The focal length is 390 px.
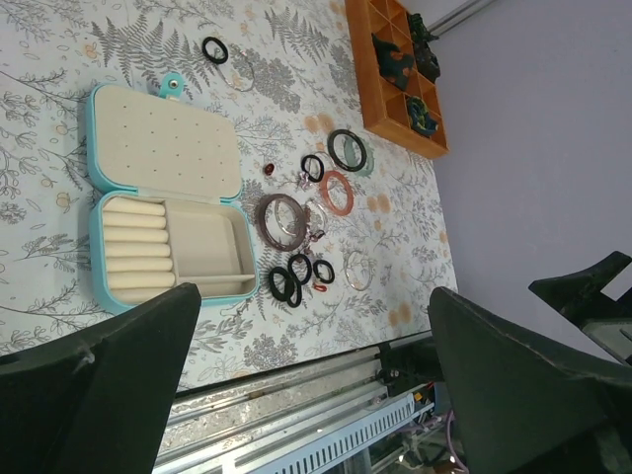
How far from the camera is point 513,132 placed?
86.1 cm

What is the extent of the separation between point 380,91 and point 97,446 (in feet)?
2.379

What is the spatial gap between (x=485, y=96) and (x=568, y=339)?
0.573 m

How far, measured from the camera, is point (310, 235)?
54.8cm

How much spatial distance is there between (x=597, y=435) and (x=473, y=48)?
3.462ft

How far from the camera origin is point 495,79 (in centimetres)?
89.2

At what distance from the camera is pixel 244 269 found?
43.6 cm

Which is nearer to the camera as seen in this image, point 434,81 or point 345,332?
point 345,332

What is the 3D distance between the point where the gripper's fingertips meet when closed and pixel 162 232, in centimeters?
26.3

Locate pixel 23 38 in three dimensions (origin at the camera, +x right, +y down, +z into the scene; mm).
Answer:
(-265, -184, 342)

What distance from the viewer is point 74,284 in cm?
32.8

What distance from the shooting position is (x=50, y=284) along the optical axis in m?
0.316

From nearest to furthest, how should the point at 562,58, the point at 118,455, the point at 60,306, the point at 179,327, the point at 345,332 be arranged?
1. the point at 118,455
2. the point at 179,327
3. the point at 60,306
4. the point at 345,332
5. the point at 562,58

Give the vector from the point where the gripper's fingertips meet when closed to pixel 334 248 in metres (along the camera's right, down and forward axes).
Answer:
(0.029, -0.010, 0.437)

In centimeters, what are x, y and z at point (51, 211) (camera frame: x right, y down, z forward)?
(-23.0, -2.6, 32.8)

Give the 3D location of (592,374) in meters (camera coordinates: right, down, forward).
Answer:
(0.046, 0.022, 0.064)

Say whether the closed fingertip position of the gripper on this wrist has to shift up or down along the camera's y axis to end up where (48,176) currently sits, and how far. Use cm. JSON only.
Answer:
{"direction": "up", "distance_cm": 7.7}

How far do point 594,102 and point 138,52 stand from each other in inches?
32.79

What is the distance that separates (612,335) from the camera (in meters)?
0.363

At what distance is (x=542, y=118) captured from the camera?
2.703 ft

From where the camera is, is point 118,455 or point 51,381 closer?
point 51,381

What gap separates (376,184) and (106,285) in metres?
0.512

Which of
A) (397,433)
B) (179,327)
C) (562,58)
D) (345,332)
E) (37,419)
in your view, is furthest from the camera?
(562,58)

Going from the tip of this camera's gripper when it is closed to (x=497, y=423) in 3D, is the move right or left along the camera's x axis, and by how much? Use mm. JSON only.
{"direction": "right", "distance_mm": 47}

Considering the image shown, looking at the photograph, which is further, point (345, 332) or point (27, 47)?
point (345, 332)

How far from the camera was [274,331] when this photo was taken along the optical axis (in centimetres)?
47.1

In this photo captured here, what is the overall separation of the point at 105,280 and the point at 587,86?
0.925 meters
